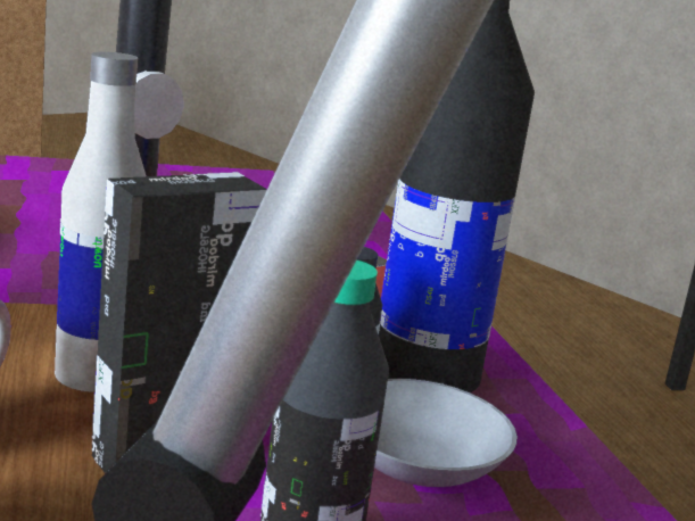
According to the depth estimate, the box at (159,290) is 55 cm from the camera.
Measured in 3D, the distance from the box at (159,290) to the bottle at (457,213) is 24 cm.
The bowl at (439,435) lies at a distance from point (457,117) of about 22 cm.
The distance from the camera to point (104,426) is 58 cm.
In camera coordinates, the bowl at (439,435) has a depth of 68 cm.
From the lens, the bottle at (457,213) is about 70 cm away.
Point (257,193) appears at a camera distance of 57 cm.
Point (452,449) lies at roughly 67 cm from the camera.
